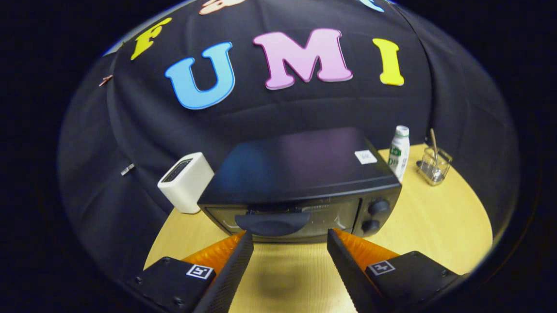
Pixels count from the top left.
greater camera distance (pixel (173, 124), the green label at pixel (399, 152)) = pixel (173, 124)
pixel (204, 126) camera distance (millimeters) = 700
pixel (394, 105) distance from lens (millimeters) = 650
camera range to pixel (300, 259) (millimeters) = 261
